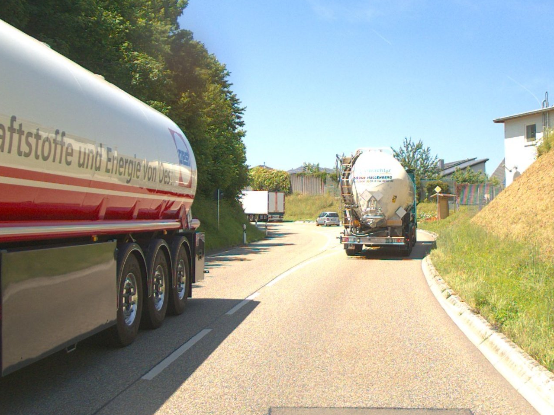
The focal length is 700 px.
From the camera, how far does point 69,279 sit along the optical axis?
645 centimetres

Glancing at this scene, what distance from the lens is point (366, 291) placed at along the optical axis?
1410 centimetres

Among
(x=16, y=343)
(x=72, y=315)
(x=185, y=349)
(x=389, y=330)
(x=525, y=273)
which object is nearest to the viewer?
(x=16, y=343)

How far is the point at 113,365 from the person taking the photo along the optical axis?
23.1 ft

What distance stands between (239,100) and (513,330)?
51838mm

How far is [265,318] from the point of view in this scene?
10.4m

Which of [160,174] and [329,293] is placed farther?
[329,293]

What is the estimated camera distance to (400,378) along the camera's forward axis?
647cm

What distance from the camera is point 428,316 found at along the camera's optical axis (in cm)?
1056

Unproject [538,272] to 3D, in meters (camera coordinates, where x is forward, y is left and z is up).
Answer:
(10.97, -4.19, -1.00)

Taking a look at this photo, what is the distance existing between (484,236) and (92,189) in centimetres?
1699

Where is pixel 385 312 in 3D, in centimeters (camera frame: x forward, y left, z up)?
(1094, -172, -159)

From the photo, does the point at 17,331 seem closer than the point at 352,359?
Yes

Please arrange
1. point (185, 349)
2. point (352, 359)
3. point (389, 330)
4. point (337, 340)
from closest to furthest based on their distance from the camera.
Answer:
point (352, 359), point (185, 349), point (337, 340), point (389, 330)

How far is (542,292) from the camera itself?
10108 millimetres

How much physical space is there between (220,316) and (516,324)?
4.54 m

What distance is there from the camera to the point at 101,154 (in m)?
7.31

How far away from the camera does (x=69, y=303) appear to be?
248 inches

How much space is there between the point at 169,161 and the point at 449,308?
4.91 meters

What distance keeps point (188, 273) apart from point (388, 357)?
457 centimetres

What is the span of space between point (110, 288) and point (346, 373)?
8.43 feet

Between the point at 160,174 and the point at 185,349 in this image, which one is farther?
the point at 160,174

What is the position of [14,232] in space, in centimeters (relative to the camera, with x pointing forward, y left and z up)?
(539, 199, -18)
